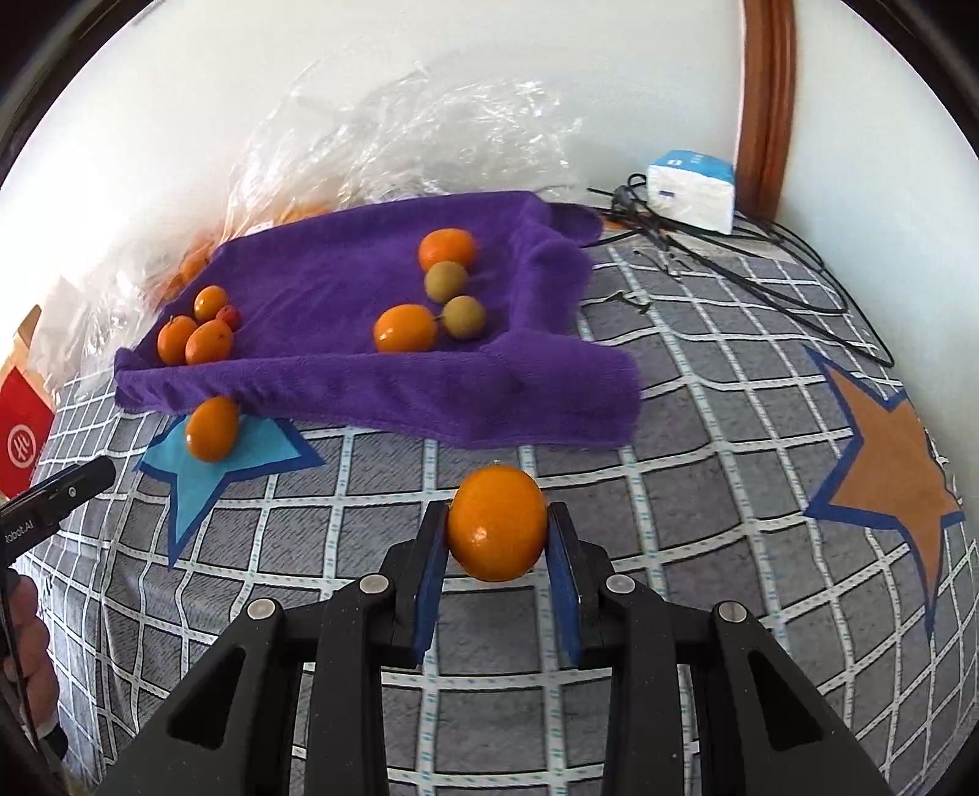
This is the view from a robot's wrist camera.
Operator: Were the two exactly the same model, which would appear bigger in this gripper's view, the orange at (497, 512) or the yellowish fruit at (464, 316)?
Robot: the orange
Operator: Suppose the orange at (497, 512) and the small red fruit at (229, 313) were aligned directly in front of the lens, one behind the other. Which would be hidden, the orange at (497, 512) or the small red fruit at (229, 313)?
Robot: the small red fruit
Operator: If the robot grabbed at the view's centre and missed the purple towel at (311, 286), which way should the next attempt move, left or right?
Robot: left
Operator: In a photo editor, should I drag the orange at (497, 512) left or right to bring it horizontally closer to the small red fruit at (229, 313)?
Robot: left
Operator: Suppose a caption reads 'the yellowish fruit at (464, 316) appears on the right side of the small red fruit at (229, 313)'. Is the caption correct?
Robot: yes
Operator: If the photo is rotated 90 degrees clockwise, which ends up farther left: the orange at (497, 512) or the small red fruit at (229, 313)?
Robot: the orange
